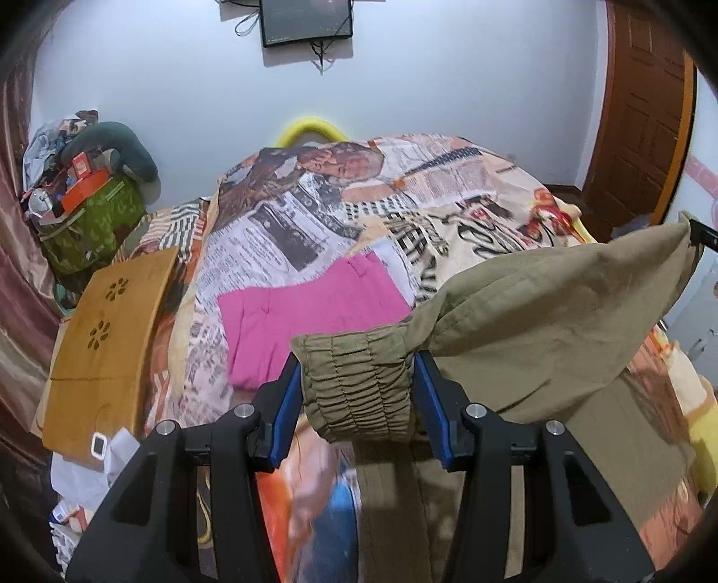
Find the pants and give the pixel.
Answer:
[552,305]

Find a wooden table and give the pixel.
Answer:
[108, 341]

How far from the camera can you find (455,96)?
117.3 centimetres

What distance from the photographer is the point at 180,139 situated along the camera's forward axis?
102.9 centimetres

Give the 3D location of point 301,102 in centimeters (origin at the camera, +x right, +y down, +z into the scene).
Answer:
(-28.7, -90.0, 108.5)

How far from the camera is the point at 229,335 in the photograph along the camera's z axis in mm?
353

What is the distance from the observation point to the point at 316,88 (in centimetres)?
104.8

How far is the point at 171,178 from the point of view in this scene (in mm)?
1154

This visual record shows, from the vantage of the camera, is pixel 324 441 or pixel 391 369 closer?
pixel 391 369

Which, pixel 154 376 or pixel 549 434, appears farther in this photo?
pixel 154 376

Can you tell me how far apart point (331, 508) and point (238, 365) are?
206 mm

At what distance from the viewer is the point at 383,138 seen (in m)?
0.650

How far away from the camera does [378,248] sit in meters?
0.441

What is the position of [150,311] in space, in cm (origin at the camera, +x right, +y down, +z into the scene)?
(-40.9, 4.4, 42.1)

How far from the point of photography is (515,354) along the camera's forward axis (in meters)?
0.142

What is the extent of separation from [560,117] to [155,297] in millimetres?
2368

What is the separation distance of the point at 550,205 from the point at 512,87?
1.362 meters

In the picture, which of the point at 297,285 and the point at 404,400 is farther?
the point at 297,285

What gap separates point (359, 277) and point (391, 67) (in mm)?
1250

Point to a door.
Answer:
(637, 112)
